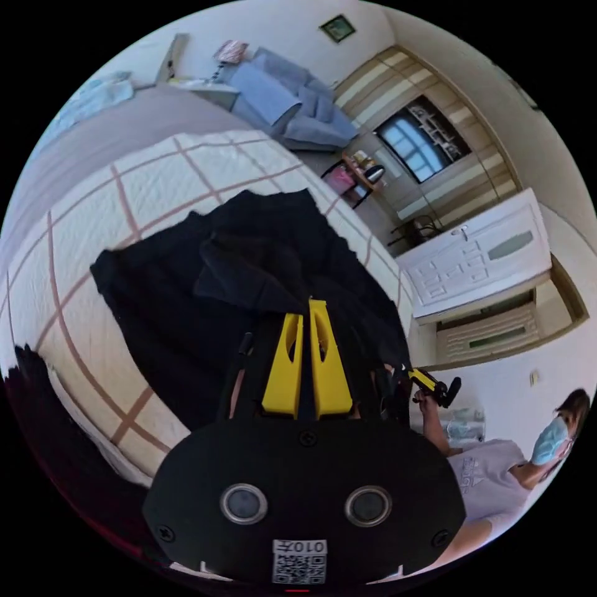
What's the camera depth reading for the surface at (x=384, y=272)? About 584 millimeters.
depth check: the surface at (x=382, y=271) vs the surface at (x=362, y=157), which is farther The surface at (x=362, y=157).
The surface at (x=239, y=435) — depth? About 46 millimeters.
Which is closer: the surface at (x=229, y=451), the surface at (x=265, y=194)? The surface at (x=229, y=451).
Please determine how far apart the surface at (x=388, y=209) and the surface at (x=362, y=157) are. About 1575 millimeters.
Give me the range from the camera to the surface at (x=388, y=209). About 2830 millimeters.
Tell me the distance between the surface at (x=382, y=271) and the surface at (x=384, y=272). About 10 millimeters.
